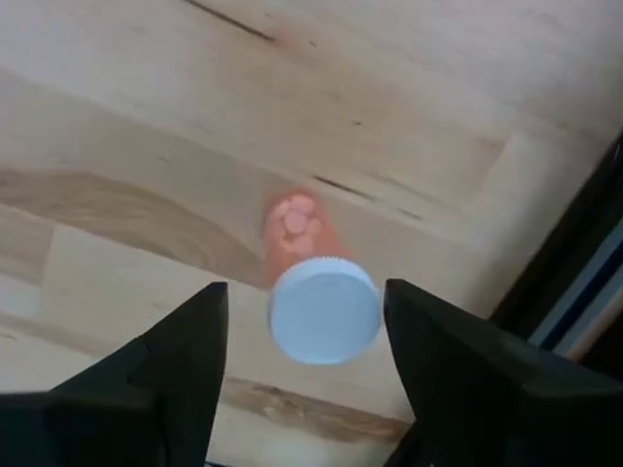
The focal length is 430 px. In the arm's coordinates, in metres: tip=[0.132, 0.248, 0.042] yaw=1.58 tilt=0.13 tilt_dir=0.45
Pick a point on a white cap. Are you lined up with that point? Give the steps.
White cap: pixel (325, 304)
Spot straight below the gripper: (317, 302)
Error right in the picture: about 0.000 m
Error up in the picture: about 0.009 m
Picture right, in the arm's axes = (cos(yaw), sin(yaw)) = (cos(1.58), sin(1.58)) = (-0.009, 1.000)
Picture up, in the arm's axes = (-sin(yaw), cos(yaw)) = (-1.000, -0.009)
Move = error right * picture right + error up * picture up = 0.000 * (-0.009, 1.000) + 0.009 * (-1.000, -0.009) = (-0.009, 0.000) m
Goal = tip + move = (0.132, 0.248) + (-0.009, 0.000) = (0.123, 0.248) m
Distance to move = sqrt((-0.009)^2 + 0.000^2) = 0.009 m
Lined up (within 0.02 m)? 0.009 < 0.02, so yes
